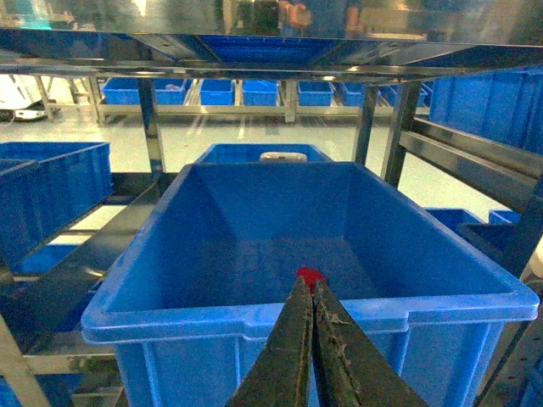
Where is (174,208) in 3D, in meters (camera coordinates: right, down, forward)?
(-0.150, -0.003, 0.492)

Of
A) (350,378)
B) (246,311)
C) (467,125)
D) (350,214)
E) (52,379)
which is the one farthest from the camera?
(467,125)

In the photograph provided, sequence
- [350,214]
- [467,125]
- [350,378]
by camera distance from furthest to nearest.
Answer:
[467,125] → [350,214] → [350,378]

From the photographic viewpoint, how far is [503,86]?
2.613 feet

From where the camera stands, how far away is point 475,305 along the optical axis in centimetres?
25.7

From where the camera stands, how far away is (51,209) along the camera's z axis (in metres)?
0.79

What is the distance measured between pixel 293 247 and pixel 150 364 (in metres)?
0.49

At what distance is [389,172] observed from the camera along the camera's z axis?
110.4 cm

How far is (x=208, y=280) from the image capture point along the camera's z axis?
0.59 meters

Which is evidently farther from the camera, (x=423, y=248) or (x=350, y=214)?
(x=350, y=214)

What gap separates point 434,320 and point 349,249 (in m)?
0.46

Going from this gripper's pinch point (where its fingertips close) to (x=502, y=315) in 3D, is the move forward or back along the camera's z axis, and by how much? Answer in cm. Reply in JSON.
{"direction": "forward", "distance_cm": 15.7}

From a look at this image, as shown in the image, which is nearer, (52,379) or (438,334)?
(438,334)

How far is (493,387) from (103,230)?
79.1 centimetres

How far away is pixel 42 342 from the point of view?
0.46 m

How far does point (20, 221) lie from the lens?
2.140 ft

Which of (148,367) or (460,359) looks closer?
(148,367)

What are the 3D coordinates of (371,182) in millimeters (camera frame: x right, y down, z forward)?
(167, -49, 611)

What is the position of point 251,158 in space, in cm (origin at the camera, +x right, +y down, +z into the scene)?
(-8.8, -17.3, 112.8)

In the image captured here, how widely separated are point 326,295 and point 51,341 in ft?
1.71

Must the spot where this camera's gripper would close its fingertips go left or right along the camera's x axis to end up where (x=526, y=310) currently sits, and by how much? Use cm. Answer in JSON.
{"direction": "right", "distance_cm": 18.3}

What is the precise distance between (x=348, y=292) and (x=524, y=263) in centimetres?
25.1

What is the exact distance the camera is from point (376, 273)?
0.58 m

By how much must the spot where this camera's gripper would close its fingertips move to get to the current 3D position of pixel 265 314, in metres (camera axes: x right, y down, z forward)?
(-0.018, 0.051, 0.142)

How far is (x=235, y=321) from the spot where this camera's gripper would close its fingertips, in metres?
0.15

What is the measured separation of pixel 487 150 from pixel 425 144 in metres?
0.21

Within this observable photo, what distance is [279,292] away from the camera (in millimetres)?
569
